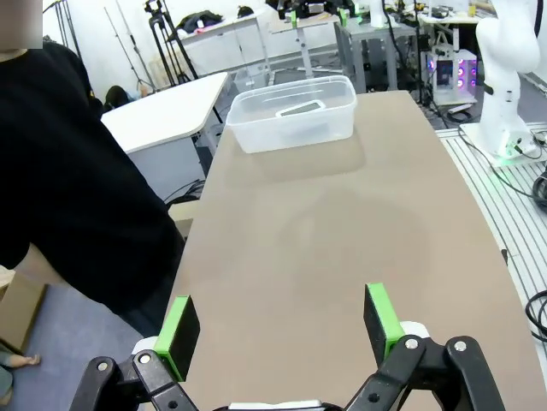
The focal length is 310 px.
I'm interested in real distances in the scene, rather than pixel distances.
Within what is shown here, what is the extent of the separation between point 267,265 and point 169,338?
43.7 cm

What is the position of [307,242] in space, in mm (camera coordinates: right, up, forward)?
(57, -58, 557)

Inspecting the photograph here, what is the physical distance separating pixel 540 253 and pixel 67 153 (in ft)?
3.31

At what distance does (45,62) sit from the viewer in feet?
1.29

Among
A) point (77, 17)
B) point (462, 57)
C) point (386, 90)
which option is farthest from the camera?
point (77, 17)

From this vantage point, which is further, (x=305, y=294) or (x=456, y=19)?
(x=456, y=19)

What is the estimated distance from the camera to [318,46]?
386.2cm

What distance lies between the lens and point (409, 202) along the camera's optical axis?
22.29 inches

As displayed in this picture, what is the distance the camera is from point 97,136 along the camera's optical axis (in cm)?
54.3

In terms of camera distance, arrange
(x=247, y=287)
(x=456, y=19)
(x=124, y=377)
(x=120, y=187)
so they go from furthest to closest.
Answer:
1. (x=456, y=19)
2. (x=120, y=187)
3. (x=247, y=287)
4. (x=124, y=377)

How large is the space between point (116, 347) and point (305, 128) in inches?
62.65

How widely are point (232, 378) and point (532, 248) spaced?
69.1 cm

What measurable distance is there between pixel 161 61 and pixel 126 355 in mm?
3870

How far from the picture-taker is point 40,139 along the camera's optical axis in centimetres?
40.4

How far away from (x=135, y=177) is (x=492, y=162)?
955 millimetres

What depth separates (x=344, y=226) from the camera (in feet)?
1.85

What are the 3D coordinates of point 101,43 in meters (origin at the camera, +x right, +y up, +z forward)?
(-2.557, 2.449, 3.581)

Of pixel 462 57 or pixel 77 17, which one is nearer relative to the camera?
pixel 462 57

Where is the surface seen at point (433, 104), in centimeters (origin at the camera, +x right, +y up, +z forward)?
(137.3, 91.7, 235.6)

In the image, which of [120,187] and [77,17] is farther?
[77,17]

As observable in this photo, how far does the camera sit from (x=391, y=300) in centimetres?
43.8

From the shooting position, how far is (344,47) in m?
2.70

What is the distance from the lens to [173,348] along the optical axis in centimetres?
10.6
